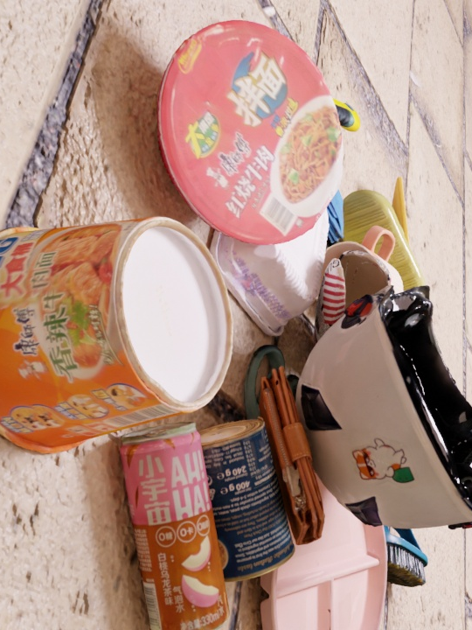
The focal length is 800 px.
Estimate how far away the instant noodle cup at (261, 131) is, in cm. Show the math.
Edges: (249, 21), (249, 244)
True size ≈ 19.7 cm
Apparent size = 244 − 21 = 223 px
Depth = focal length × true size / apparent size = 800 × 19.7 / 223 = 70.7 cm
